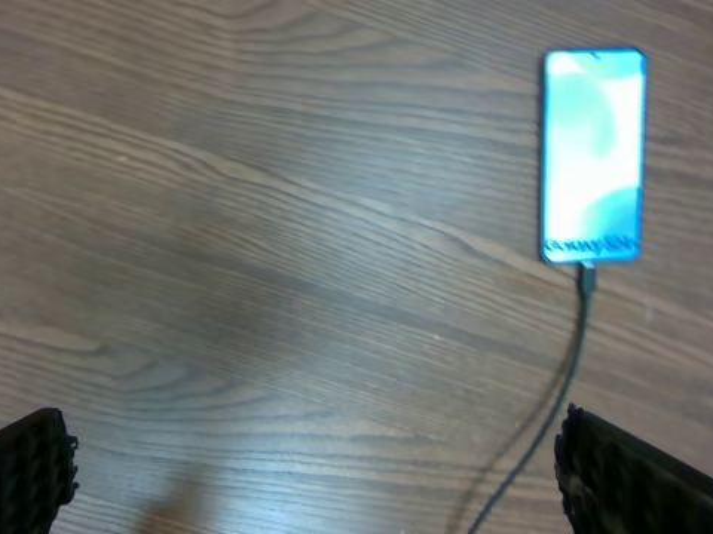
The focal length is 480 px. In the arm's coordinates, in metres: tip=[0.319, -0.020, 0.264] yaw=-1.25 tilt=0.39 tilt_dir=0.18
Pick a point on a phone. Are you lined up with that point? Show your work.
Phone: pixel (593, 86)
Going straight down, the gripper lands at: (280, 286)
Offset right in the picture ≈ 0.231 m
Offset up in the picture ≈ 0.153 m
Picture right, in the arm's axes = (cos(yaw), sin(yaw)) = (cos(-1.25), sin(-1.25)) = (0.315, -0.949)
Picture up, in the arm's axes = (-sin(yaw), cos(yaw)) = (0.949, 0.315)
Move = offset right × picture right + offset up × picture up = 0.231 × (0.315, -0.949) + 0.153 × (0.949, 0.315) = (0.218, -0.171) m
Target = tip + move = (0.319, -0.020) + (0.218, -0.171) = (0.537, -0.191) m
Distance to move = √(0.218² + (-0.171)²) = 0.277 m
Lined up (within 0.02 m)? 0.277 ≥ 0.02, so no
